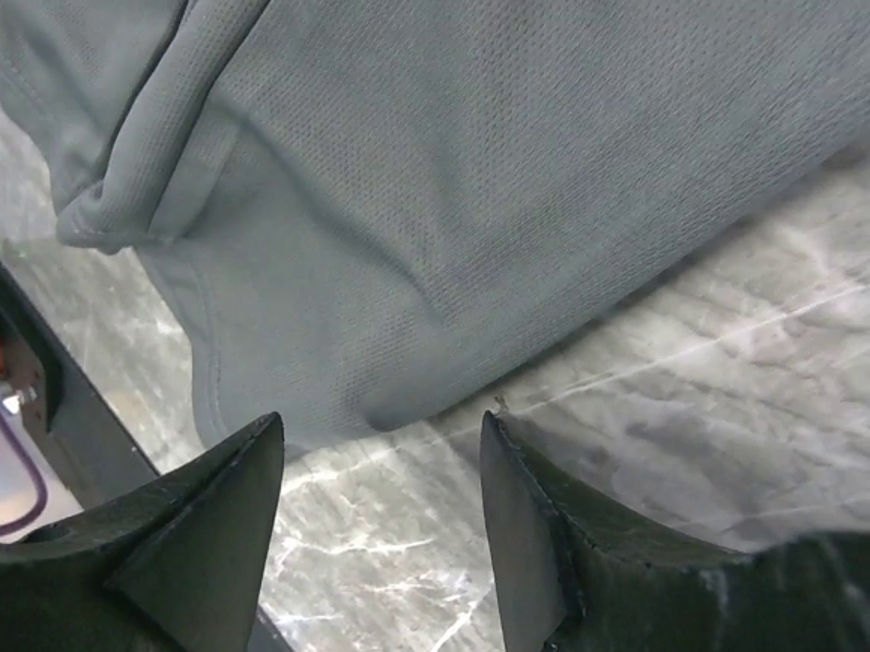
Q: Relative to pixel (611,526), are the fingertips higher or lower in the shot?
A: higher
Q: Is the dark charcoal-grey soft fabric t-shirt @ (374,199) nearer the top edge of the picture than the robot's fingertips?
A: yes
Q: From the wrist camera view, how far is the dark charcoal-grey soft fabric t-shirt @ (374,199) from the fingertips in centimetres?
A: 5.9
